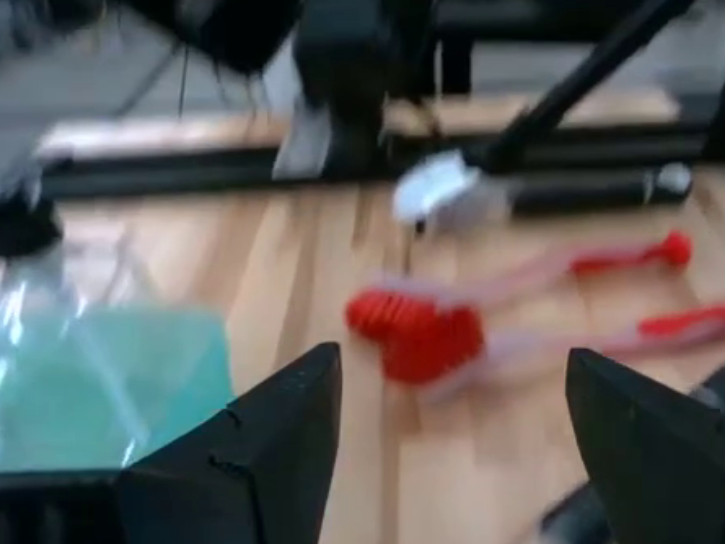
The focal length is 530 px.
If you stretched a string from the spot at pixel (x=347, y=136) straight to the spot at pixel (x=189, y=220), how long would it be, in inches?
approximately 6.7 in

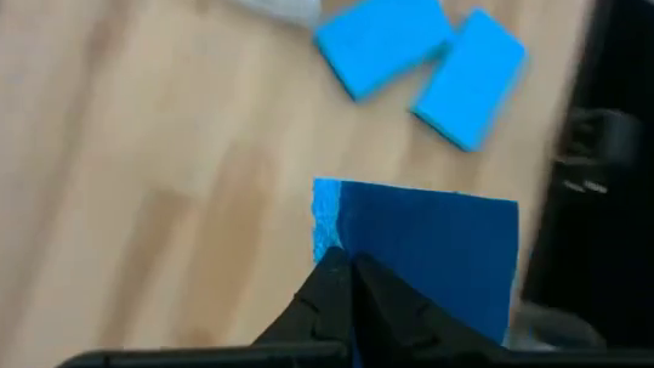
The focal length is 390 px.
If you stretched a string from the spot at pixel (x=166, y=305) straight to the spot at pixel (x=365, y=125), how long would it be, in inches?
approximately 7.9 in

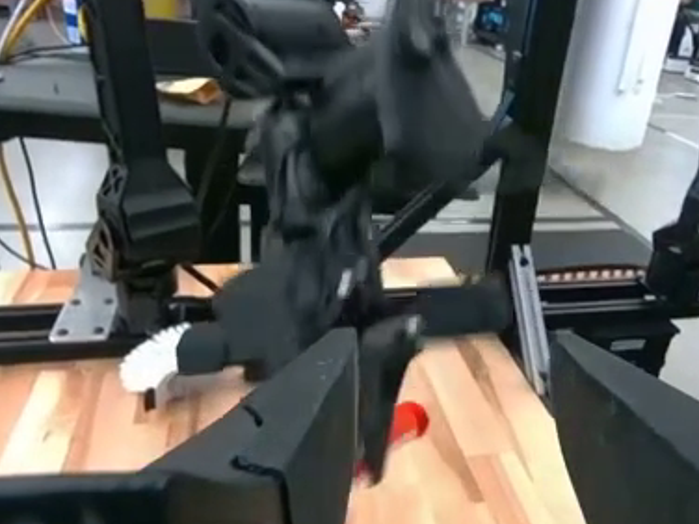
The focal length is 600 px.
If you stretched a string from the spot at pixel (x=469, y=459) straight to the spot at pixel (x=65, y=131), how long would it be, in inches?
approximately 27.6 in

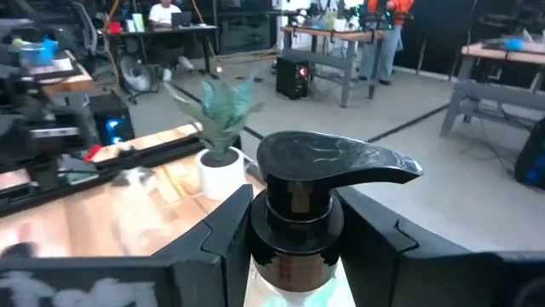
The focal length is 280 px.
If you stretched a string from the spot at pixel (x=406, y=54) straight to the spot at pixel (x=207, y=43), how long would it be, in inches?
approximately 133.5 in

